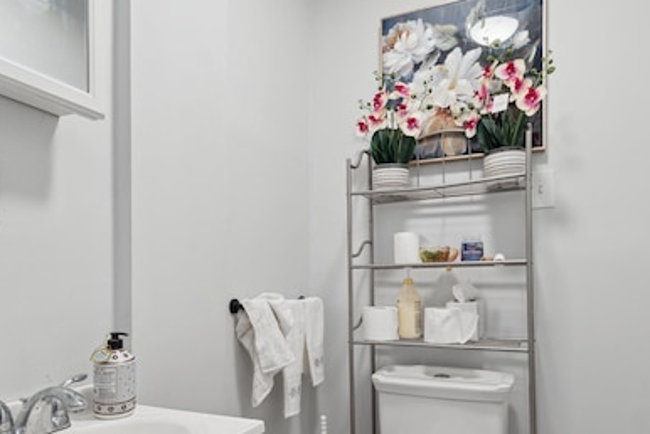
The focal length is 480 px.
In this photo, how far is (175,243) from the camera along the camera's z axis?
133 centimetres

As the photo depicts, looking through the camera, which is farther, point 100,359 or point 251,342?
point 251,342

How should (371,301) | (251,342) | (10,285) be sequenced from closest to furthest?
(10,285) < (251,342) < (371,301)

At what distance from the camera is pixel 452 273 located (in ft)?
5.80

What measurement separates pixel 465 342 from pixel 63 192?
124cm

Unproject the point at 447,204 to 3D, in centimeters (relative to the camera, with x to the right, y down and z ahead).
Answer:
(46, -4, 183)

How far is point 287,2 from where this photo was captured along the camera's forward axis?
202 cm

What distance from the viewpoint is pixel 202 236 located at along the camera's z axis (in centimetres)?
143

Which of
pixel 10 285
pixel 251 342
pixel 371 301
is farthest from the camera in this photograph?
pixel 371 301

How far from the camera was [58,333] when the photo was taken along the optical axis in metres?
1.06

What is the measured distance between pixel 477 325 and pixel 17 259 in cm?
132

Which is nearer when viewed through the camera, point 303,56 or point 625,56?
point 625,56

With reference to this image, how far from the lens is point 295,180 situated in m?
1.99

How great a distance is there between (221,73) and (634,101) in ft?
4.38

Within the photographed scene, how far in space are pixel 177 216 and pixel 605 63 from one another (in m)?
1.47

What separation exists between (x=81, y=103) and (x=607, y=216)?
5.14ft

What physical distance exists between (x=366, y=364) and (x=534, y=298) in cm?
68

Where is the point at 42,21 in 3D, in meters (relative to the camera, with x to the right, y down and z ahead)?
(-0.60, -0.41, 1.09)

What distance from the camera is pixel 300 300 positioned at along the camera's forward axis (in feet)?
5.75

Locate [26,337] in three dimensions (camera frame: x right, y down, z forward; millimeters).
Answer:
(-625, 255, 1000)

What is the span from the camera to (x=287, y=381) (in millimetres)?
1599

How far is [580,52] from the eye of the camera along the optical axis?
1.70m
